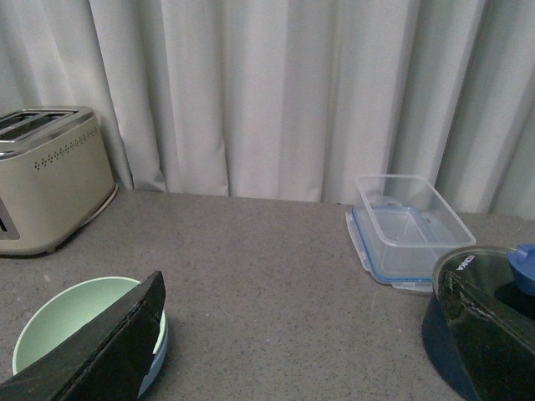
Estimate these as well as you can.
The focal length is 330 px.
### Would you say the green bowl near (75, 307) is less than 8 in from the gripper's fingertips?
Nope.

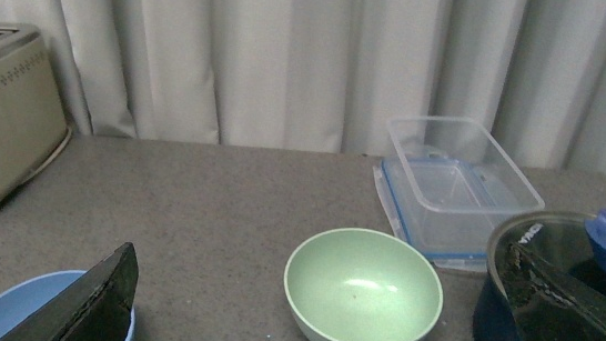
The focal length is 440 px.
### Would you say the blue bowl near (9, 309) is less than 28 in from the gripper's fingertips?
Yep.

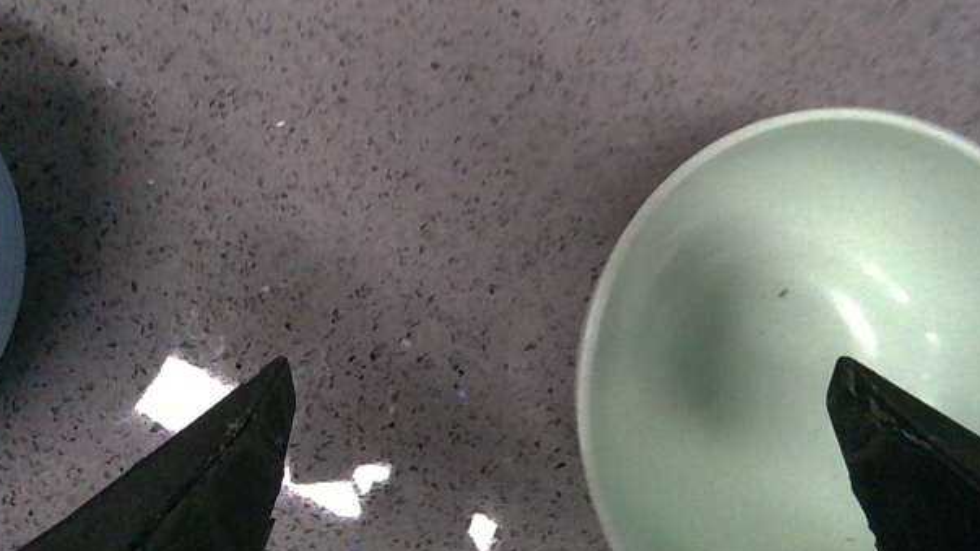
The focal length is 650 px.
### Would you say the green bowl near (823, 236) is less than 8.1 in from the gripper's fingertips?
Yep.

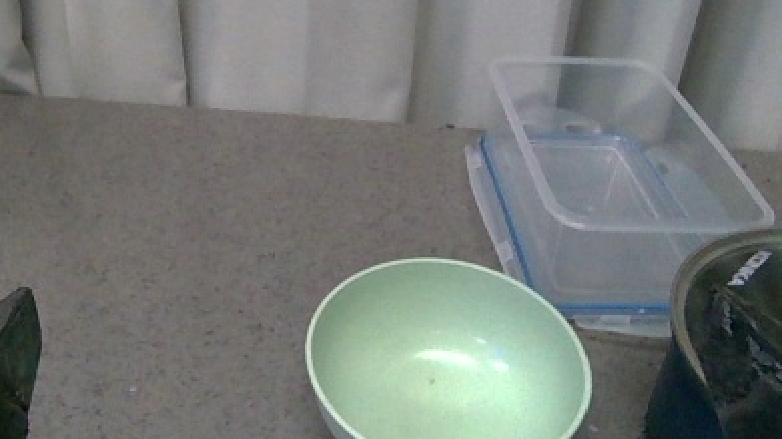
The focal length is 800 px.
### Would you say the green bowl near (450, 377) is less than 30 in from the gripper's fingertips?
Yep.

